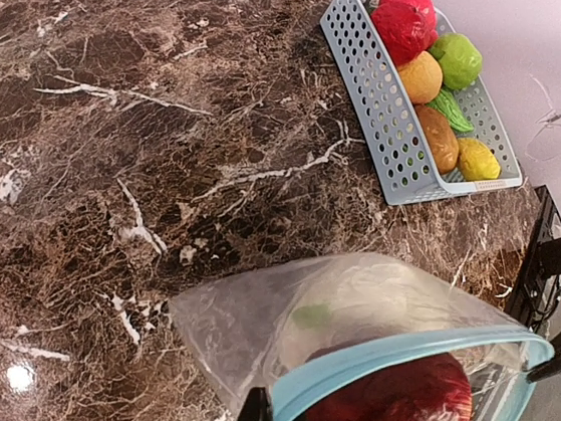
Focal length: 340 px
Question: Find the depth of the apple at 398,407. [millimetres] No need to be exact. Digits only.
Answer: 116

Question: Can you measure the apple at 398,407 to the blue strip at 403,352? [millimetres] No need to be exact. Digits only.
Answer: 45

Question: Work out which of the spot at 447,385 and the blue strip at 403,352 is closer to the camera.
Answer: blue strip at 403,352

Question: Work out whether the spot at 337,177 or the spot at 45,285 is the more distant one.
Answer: spot at 337,177

